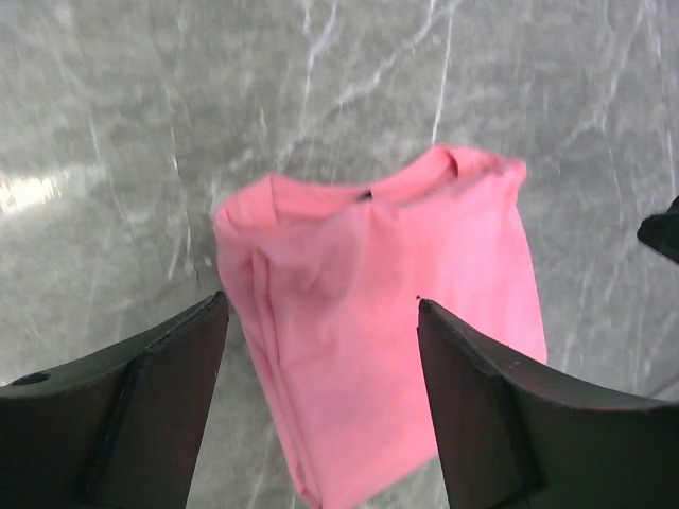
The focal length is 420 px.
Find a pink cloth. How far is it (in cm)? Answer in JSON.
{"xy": [326, 269], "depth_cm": 23.5}
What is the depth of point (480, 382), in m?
0.086
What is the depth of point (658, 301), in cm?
49.5
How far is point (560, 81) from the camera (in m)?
0.381
